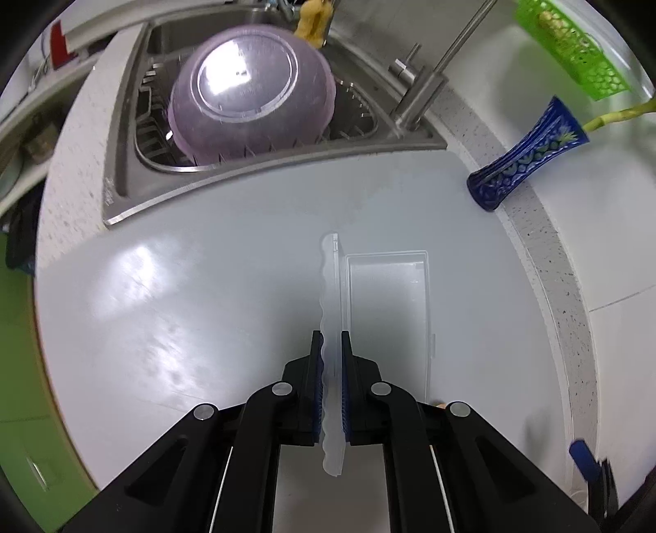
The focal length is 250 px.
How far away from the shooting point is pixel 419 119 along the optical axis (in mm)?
271

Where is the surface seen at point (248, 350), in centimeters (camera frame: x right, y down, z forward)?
(-5.1, 4.5, 14.6)

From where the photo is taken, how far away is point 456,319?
202 millimetres

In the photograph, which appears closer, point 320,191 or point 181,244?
point 181,244

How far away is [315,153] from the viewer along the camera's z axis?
0.677 ft

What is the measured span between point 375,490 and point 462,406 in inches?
5.36

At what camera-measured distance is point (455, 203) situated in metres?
0.25

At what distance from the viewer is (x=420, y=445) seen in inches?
2.06

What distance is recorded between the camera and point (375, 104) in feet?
0.93

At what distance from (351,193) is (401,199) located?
53 mm

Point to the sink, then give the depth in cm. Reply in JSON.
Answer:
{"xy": [135, 197], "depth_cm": 14.6}

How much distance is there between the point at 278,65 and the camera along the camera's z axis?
0.17 meters

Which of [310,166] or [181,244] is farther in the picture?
[310,166]

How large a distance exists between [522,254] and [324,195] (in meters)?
0.28

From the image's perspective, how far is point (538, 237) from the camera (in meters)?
0.26

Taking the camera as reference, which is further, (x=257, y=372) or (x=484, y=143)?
(x=484, y=143)

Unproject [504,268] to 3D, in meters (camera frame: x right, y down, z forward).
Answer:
(0.207, -0.012, 0.249)

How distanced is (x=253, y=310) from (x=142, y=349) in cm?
8.1
